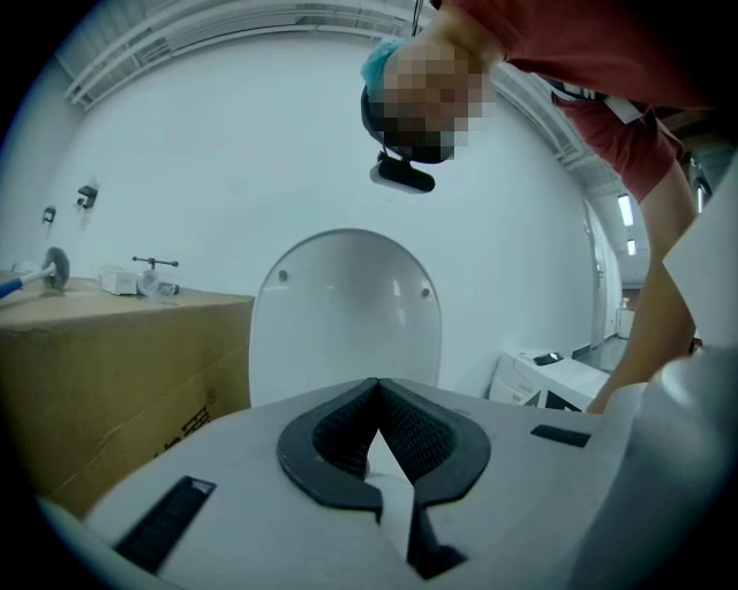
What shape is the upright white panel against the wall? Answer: It is a rounded oval.
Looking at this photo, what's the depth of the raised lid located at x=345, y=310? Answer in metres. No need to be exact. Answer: 0.31m
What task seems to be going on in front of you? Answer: Possibly cleaning or handling a toilet
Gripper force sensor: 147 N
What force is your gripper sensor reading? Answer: The gripper force sensor reads 147 N.
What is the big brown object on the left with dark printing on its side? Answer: A cardboard box
